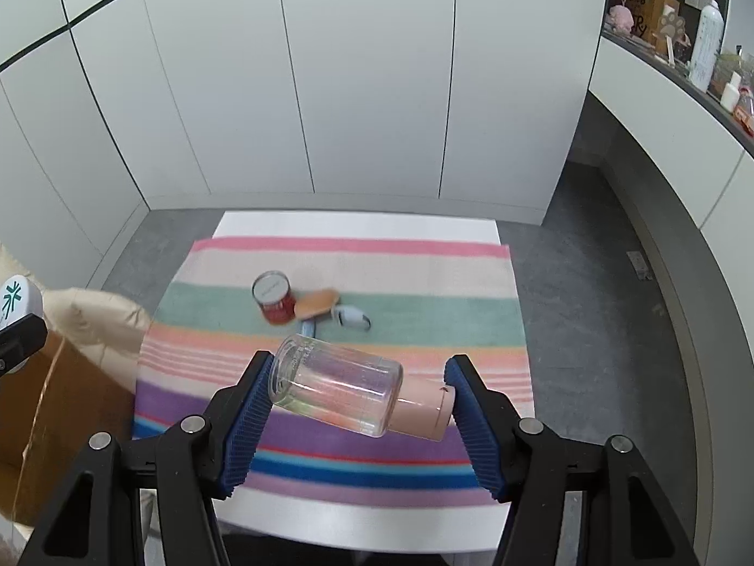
If a list named the pink cap at [424, 407] as the bulky one and the red can at [270, 289] as the compact one, would the list contain an error?

yes

Turn the image upside down: which of the red can at [270, 289] or the pink cap at [424, 407] would now appear lower?

the red can

Which would leave less of the scene visible when the robot holds it up to its camera, the red can at [270, 289] or the pink cap at [424, 407]?

the red can

Which horizontal direction in the camera image points from the pink cap at [424, 407] toward the red can at [270, 289]: right or left?

left

If the red can at [270, 289] slid into the pink cap at [424, 407], which way would the pink cap at [424, 407] get knocked from the camera's view, left or right?

right

